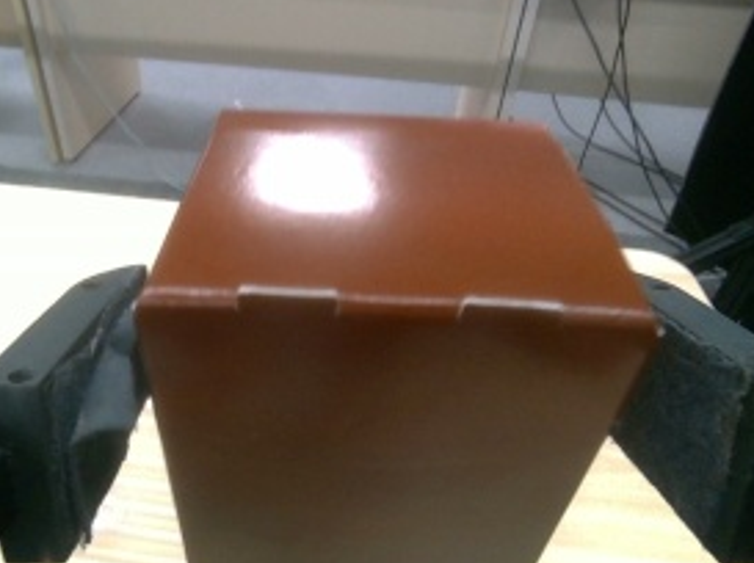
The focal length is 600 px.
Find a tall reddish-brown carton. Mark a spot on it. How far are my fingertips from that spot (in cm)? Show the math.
Where the fingertips would meet: at (356, 307), depth ≈ 11.2 cm
Tall reddish-brown carton: at (396, 321), depth ≈ 5.0 cm
Forward = object depth − fingertip depth = 5.0 − 11.2 = -6.2 cm
Right of the fingertips ≈ -0.2 cm
Down from the fingertips ≈ -0.3 cm
Straight-line distance = √(forward² + right² + down²) = √((-6.2)² + (-0.2)² + (-0.3)²) = 6.2 cm
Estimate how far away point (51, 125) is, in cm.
158.2
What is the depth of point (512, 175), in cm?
6.5
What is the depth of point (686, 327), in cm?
7.3
